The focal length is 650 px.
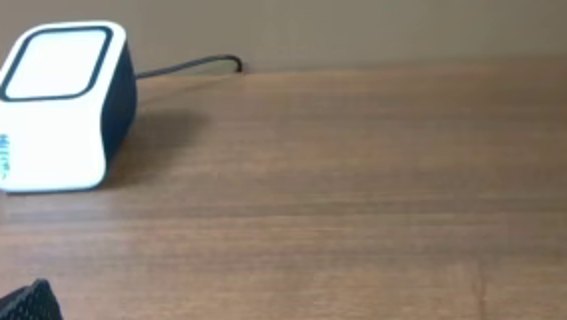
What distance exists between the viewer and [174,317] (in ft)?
1.238

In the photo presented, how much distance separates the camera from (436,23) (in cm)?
60.1

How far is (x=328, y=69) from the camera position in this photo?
0.642 metres

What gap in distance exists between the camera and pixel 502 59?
613 mm

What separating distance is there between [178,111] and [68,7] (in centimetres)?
15.7

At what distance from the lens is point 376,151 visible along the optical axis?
496mm

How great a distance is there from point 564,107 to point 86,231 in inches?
14.91

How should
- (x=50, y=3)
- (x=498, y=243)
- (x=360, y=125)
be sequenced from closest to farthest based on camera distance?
(x=498, y=243) < (x=360, y=125) < (x=50, y=3)

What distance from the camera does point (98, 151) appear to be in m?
0.485

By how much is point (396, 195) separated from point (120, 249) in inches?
7.14

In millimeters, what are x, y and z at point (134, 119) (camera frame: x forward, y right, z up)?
(590, -128, 37)

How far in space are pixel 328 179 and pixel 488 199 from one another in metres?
0.114

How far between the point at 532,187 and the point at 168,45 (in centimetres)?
37.9

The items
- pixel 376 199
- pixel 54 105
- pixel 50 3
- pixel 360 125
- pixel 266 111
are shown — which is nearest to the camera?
pixel 376 199

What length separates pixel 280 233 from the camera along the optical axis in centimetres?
42.6

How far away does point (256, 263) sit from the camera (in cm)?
40.4

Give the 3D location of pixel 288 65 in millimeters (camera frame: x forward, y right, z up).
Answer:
(644, 6, 95)

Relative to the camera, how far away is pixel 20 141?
19.03 inches

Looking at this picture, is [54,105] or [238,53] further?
[238,53]

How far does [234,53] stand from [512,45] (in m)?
0.273

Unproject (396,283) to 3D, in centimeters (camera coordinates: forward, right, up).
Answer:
(37.3, 6.5, -6.9)

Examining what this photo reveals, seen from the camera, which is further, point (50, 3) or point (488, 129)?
point (50, 3)

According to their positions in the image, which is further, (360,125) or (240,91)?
(240,91)
